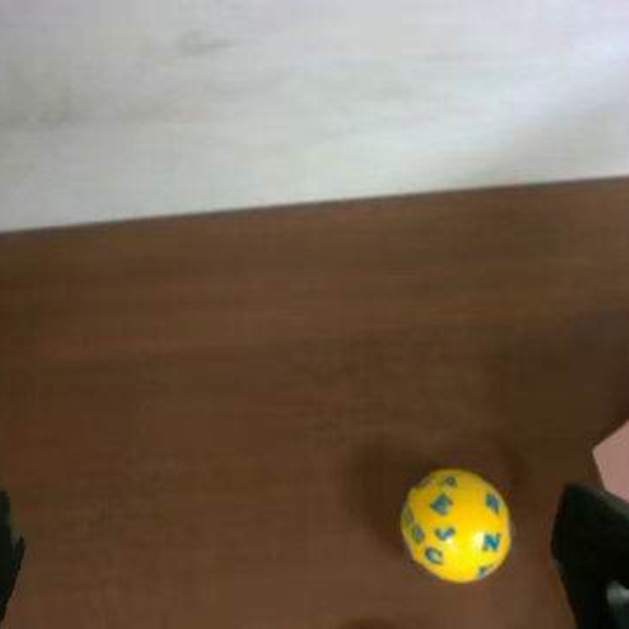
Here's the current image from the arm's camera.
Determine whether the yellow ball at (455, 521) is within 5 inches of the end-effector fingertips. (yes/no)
no
